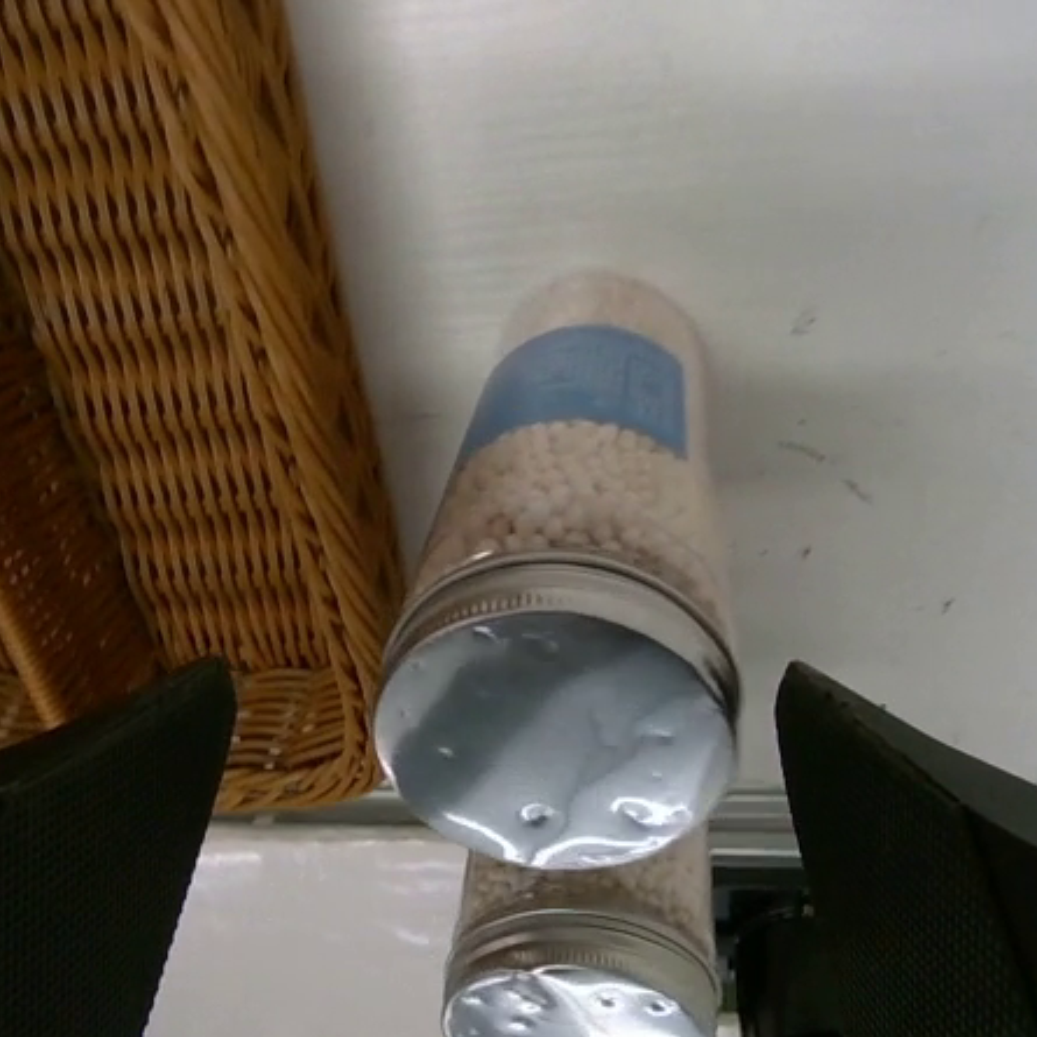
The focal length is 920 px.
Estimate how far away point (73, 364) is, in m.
0.266
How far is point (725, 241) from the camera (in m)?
0.237
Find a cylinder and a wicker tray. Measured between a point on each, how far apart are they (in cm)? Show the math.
Cylinder: at (579, 1003), depth ≈ 17.7 cm
Wicker tray: at (108, 350), depth ≈ 26.3 cm
Offset across the image ≈ 19.9 cm
Depth offset = 26.3 − 17.7 = 8.6 cm
Total distance = √(offset across the image² + depth offset²) = √(19.9² + 8.6²) = 21.7 cm
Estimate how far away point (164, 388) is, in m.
0.268
